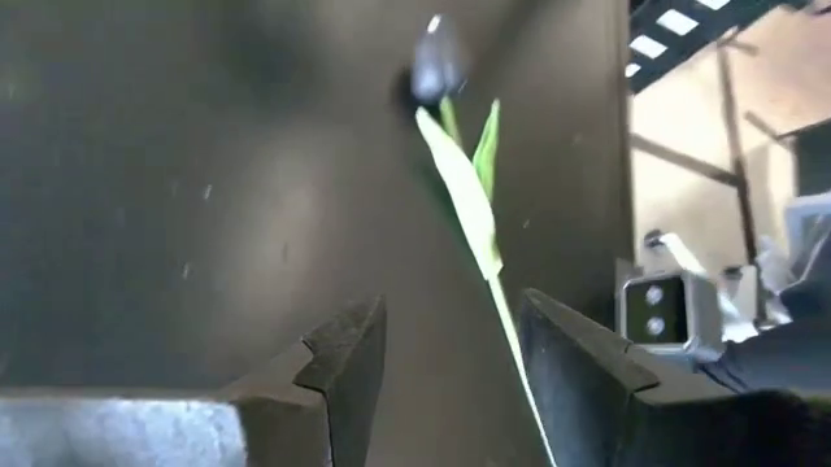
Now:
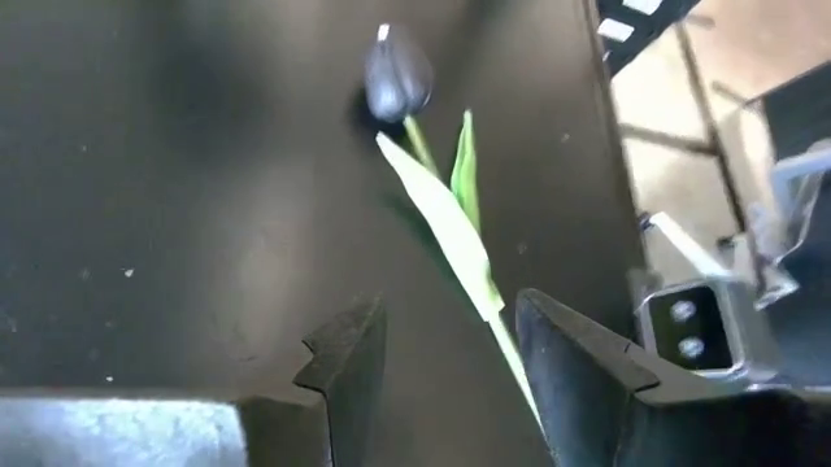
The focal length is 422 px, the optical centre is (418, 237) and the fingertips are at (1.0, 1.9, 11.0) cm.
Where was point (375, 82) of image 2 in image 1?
[420, 65]
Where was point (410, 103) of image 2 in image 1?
[449, 86]
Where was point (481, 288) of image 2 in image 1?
[485, 250]
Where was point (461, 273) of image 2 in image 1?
[471, 237]
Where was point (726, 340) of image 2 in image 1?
[686, 321]
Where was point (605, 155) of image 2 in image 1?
[615, 159]
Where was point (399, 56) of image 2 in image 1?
[444, 44]
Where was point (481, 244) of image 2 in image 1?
[491, 215]
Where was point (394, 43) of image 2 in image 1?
[441, 32]
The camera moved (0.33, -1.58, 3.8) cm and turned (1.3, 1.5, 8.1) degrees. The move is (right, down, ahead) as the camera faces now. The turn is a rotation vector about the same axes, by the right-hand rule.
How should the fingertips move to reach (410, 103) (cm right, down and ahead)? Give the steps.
Match in image 1: (449, 86)
Lens distortion: small
Corrected for the turn = (449, 86) rotated by (-1.3, -1.5, -8.1) degrees = (417, 95)
Shift in y = 95 − 103 = -8 px, too small to triangulate
Depth by eye ≈ 20.1 cm
Right of the camera = (x − centre x) × depth ÷ focal length = (410 − 418) × 20.1 ÷ 422 = -0.4 cm
Down from the camera = (y − centre y) × depth ÷ focal length = (103 − 237) × 20.1 ÷ 422 = -6.4 cm
Offset = (right, down, depth) − fingertips = (-0.4, -6.4, 20.1) − (1.0, 1.9, 11.0) = (-1.4, -8.3, 9.1) cm
Between the fingers? no
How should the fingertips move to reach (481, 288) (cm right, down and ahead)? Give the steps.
Match in image 1: (485, 250)
Lens distortion: small
Corrected for the turn = (485, 250) rotated by (-1.3, -1.5, -8.1) degrees = (476, 251)
Shift in y = 251 − 288 = -37 px
Pixels from centre = 251 − 237 = 14 px
Depth = (focal length × move down − pixels from centre × move ahead) ÷ shift = (422 × (-1.58) − 14 × 3.8) ÷ (-37) = (-666.76 − 53.2) ÷ (-37) = -719.96 ÷ (-37) = 19.5 cm
Right of the camera = (x − centre x) × depth ÷ focal length = (481 − 418) × 19.5 ÷ 422 = 2.9 cm
Down from the camera = (y − centre y) × depth ÷ focal length = (288 − 237) × 19.5 ÷ 422 = 2.4 cm
Offset = (right, down, depth) − fingertips = (2.9, 2.4, 19.5) − (1.0, 1.9, 11.0) = (1.9, 0.5, 8.5) cm
Between the fingers? no
